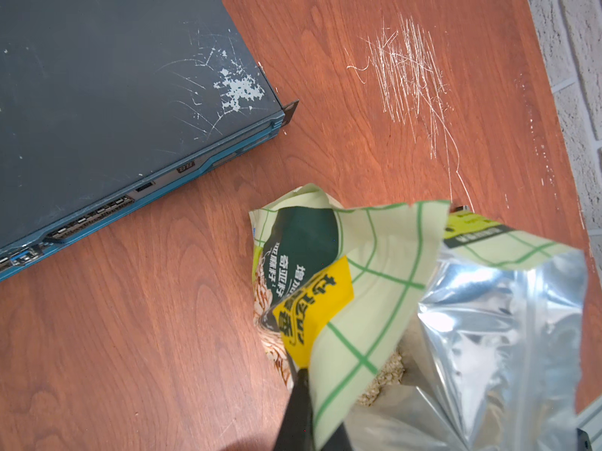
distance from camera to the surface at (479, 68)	38 cm.
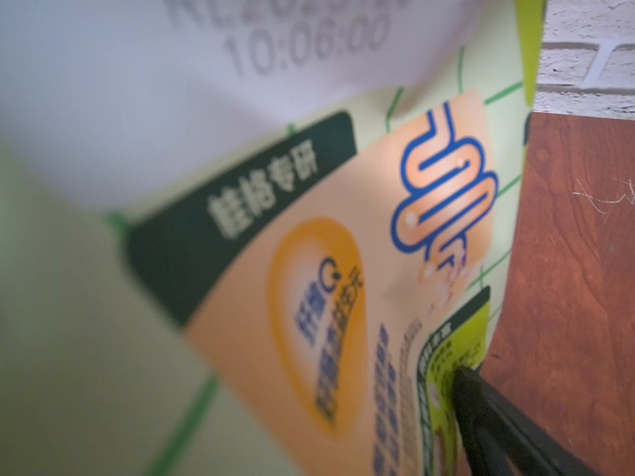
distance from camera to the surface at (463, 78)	6 cm.
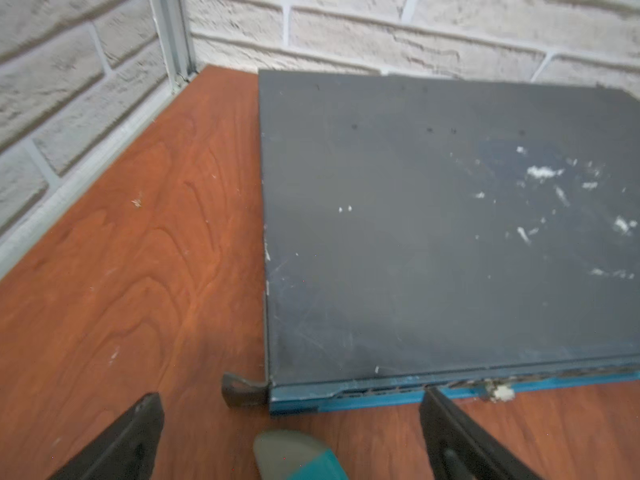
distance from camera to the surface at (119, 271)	17 cm.
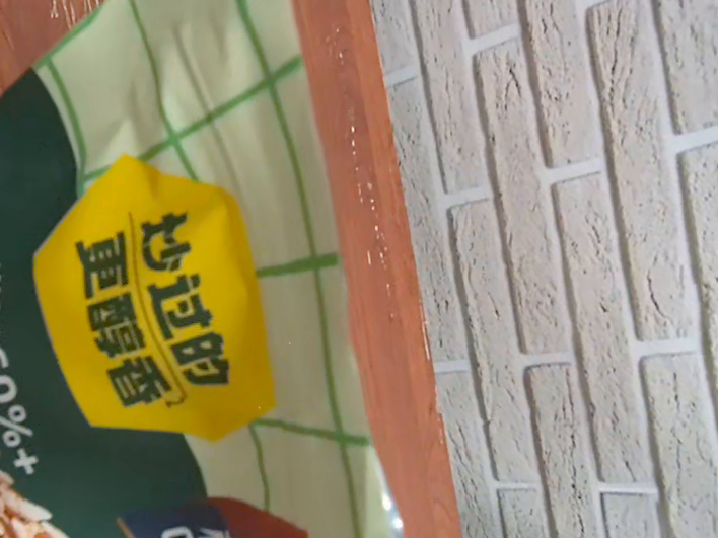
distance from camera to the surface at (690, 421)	61 cm.
